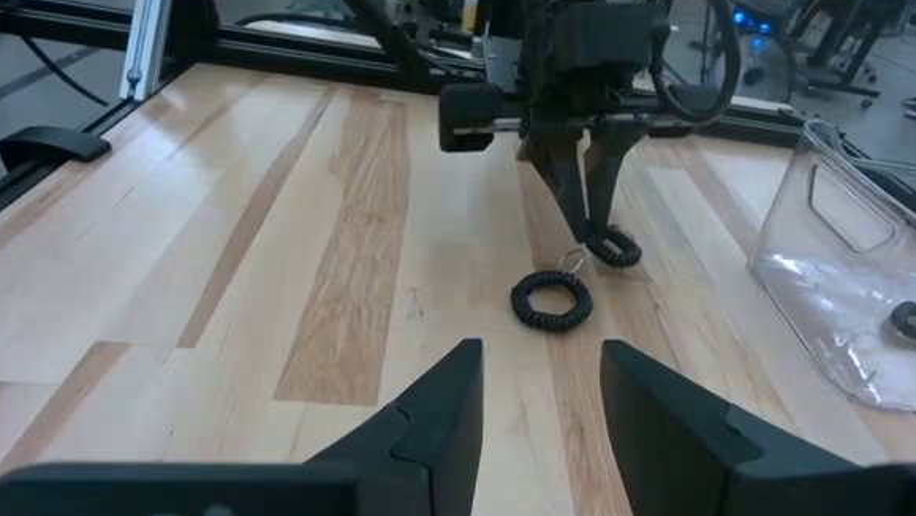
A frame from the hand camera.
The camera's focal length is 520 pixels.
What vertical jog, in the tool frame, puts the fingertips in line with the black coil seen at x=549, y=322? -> down by 7.4 cm
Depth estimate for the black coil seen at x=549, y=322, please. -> 29.2 cm
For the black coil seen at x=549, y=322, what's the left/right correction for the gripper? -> right by 1.9 cm
